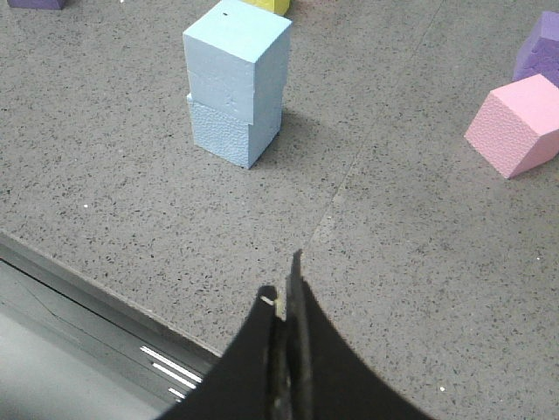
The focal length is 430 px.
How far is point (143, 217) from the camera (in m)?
0.357
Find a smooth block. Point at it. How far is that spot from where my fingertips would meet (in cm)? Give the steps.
Where the fingertips would meet: pixel (287, 318), depth: about 11.7 cm
Smooth block: pixel (238, 44), depth: about 30.5 cm
Ahead = object depth - fingertip depth = 30.5 - 11.7 = 18.8 cm
Right of the fingertips: about -3.0 cm
Down from the fingertips: about -14.1 cm
Straight-line distance = sqrt(ahead^2 + right^2 + down^2) = sqrt(18.8^2 + (-3.0)^2 + (-14.1)^2) = 23.7 cm
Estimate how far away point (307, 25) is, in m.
0.527
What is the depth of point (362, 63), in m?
0.491
